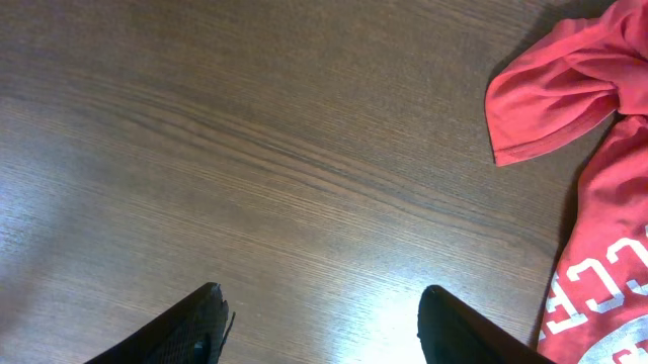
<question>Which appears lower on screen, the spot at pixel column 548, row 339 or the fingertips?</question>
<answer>the spot at pixel column 548, row 339</answer>
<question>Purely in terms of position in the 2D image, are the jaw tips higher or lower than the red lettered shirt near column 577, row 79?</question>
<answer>lower</answer>
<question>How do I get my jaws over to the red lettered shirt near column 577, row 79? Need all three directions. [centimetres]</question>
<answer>22.3 cm to the right, then 3.5 cm up, then 22.6 cm forward</answer>
